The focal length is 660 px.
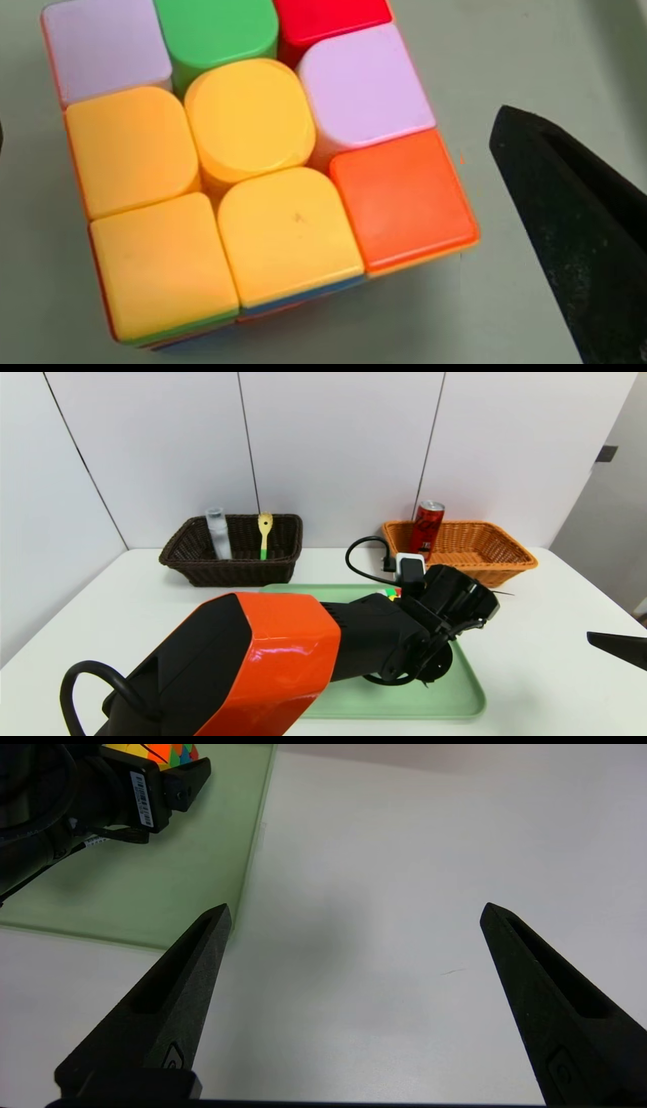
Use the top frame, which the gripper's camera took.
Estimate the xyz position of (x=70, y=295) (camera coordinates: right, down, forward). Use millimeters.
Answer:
(-57, 26, 143)

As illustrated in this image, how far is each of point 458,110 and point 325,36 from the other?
7.2 cm

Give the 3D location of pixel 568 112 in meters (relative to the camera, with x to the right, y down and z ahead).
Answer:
(0.059, -0.018, 0.176)

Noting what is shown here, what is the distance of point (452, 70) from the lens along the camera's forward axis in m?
0.17

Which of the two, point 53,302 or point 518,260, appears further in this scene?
point 518,260

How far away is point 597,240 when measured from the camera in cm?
10.0

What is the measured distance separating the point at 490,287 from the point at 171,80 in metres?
0.09

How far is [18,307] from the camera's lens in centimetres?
14.0

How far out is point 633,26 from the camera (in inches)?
6.88

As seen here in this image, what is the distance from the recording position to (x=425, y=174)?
0.10 meters

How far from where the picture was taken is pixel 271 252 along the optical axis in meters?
0.10

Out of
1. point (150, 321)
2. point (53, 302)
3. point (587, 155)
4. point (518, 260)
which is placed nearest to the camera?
point (150, 321)

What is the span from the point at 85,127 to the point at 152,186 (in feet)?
0.05

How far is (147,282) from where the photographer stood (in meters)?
0.09

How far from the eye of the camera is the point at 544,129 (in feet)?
0.39

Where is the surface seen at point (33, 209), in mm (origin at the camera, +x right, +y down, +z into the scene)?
(-68, 7, 146)

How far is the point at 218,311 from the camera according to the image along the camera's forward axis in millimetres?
93

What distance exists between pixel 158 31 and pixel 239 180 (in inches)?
1.09

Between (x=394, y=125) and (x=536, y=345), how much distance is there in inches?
3.10

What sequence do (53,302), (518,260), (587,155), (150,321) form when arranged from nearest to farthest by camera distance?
(150,321) → (587,155) → (53,302) → (518,260)

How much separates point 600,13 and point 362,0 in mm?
97

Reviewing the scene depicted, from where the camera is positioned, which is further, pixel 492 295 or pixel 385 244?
pixel 492 295

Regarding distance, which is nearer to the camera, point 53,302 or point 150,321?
point 150,321
